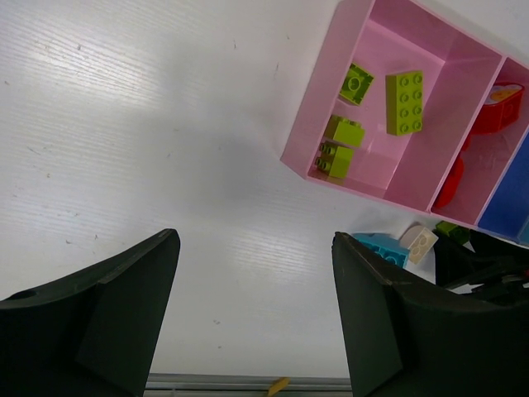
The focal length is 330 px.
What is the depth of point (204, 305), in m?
0.386
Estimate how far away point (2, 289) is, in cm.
31.7
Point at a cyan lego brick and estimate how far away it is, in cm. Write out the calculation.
Position in the image: (388, 247)
Edges: (358, 233), (407, 258)
Apparent size = √((407 − 358)² + (258 − 233)²) = 55 px
Physical size ≈ 6.4 cm
Depth = focal length × physical size ÷ apparent size = 330 × 6.4 ÷ 55 = 38.4 cm
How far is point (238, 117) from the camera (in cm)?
32.4
